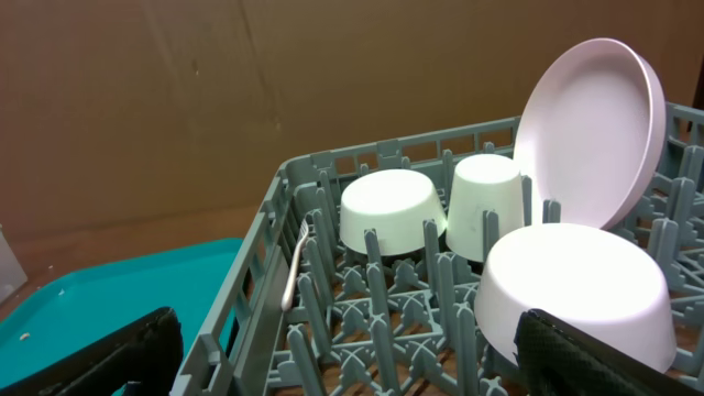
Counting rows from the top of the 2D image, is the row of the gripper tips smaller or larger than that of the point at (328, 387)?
Smaller

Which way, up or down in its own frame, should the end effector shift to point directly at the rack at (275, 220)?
Down

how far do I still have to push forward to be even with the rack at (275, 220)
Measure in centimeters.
About 27.3 cm

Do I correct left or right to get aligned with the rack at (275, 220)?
Left

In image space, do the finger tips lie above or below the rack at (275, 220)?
Below

